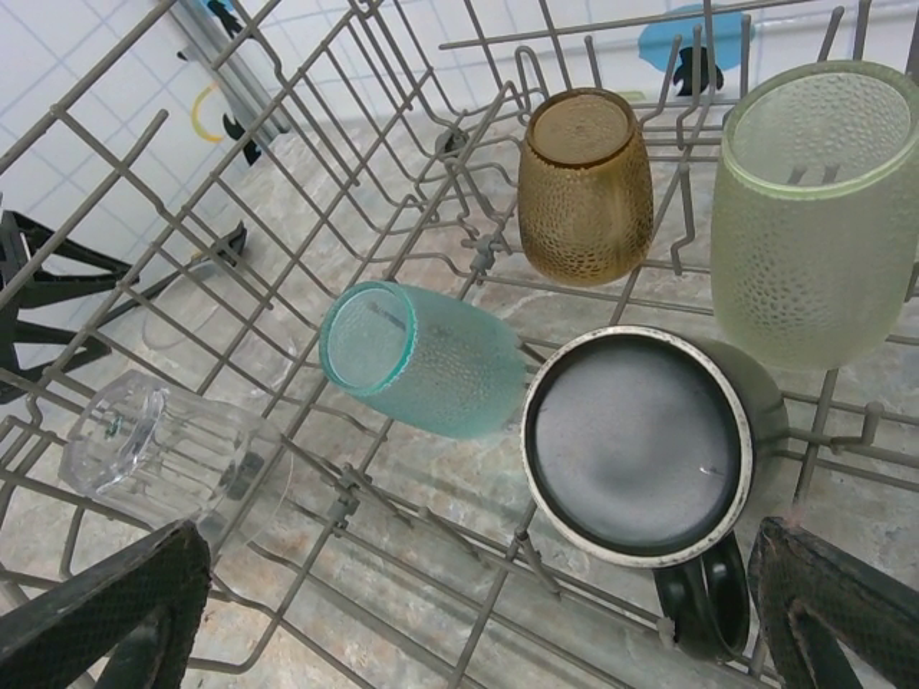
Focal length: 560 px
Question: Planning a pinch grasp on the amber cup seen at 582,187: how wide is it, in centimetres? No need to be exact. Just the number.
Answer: 6

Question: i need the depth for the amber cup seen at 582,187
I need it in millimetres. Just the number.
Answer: 250

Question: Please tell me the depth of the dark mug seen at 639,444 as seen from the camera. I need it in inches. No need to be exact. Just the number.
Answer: 7

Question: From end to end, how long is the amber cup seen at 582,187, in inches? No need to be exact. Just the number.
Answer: 4

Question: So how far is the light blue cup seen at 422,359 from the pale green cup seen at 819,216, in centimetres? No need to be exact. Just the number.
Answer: 16

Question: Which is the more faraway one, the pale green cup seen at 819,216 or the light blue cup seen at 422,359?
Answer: light blue cup

